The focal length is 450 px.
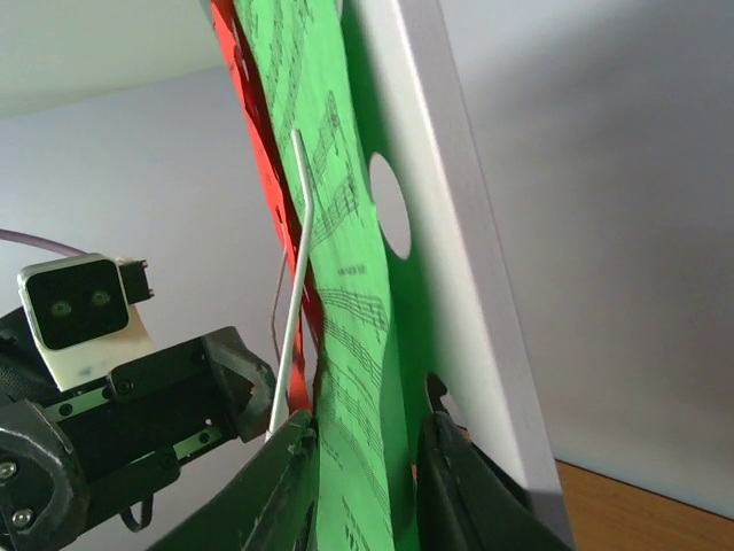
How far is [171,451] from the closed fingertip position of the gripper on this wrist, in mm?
188

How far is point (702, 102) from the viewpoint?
0.438 m

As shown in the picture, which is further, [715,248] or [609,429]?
[609,429]

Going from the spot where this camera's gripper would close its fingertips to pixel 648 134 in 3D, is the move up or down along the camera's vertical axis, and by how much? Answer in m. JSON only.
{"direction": "up", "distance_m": 0.184}

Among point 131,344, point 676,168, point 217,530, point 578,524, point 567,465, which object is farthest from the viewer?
point 567,465

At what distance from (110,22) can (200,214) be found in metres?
0.332

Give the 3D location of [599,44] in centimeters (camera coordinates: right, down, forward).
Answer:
(25.4, -24.9, 48.3)

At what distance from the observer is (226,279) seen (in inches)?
34.07

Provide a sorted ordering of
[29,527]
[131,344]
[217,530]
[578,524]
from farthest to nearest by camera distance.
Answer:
[578,524]
[131,344]
[29,527]
[217,530]

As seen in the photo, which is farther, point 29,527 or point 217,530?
point 29,527

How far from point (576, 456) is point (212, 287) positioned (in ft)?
2.427

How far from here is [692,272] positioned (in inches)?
20.26

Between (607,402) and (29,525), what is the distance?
0.734 m

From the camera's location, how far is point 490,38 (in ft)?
1.888

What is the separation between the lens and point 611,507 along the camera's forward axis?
0.701 m

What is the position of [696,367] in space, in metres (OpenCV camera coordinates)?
(0.418, 0.120, 0.561)

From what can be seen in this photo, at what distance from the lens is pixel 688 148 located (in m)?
0.463

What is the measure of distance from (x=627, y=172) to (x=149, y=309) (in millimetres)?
766

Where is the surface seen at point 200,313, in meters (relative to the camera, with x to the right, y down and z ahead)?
(-0.311, 0.076, 0.839)

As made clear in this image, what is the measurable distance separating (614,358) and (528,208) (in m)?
0.253

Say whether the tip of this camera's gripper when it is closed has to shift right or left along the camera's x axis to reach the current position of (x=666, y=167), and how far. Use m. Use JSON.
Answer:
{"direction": "right", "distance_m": 0.328}

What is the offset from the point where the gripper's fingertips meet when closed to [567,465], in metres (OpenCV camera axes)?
(0.365, 0.318, 0.717)

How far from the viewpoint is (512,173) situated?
0.642m

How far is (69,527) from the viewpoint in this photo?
0.179 metres

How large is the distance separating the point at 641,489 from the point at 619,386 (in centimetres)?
19.3

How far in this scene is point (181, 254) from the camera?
0.825m

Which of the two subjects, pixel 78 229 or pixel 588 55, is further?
pixel 78 229
